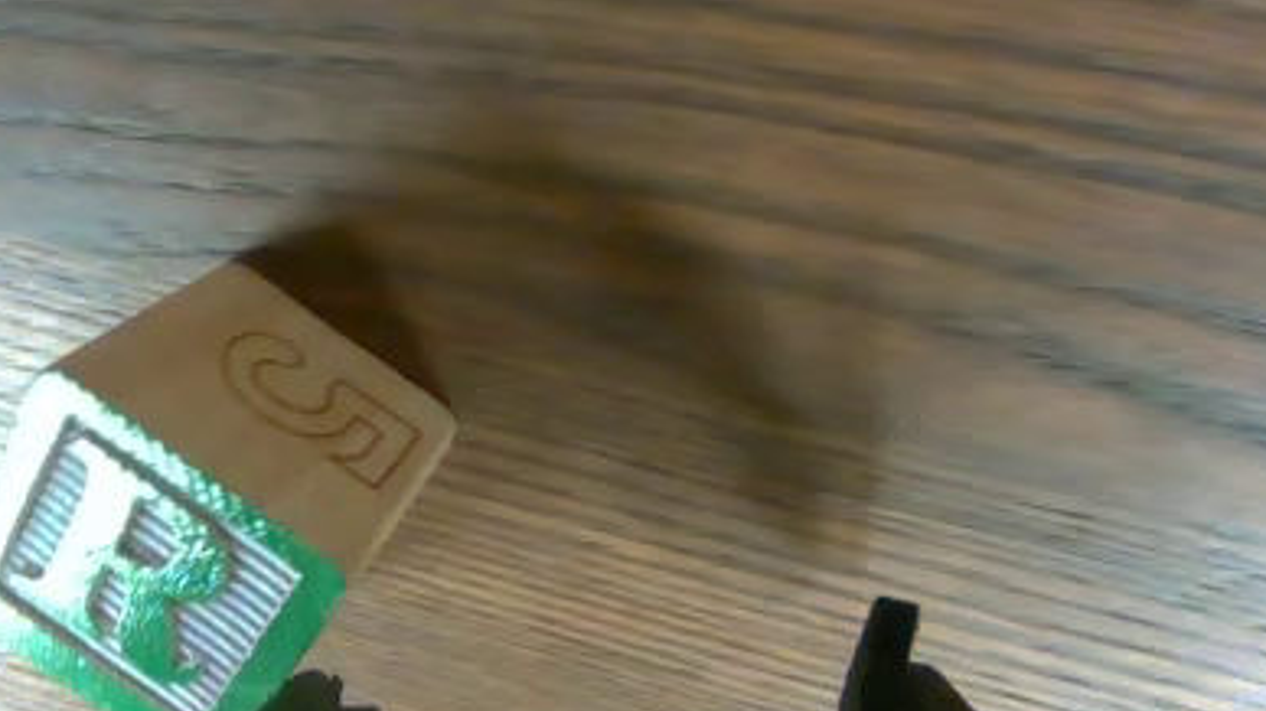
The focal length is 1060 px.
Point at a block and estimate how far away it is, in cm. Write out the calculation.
Pixel: (223, 448)
Edges: (60, 675), (312, 314)
Size in the image = sqrt((312 - 60)^2 + (675 - 314)^2) = 440 px
Actual size: about 4.1 cm
Distance from the camera = focal length * actual size / size in the image = 1060 * 4.1 / 440 = 9.9 cm
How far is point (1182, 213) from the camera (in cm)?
8.9
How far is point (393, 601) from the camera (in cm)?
12.3
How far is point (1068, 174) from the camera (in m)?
0.09
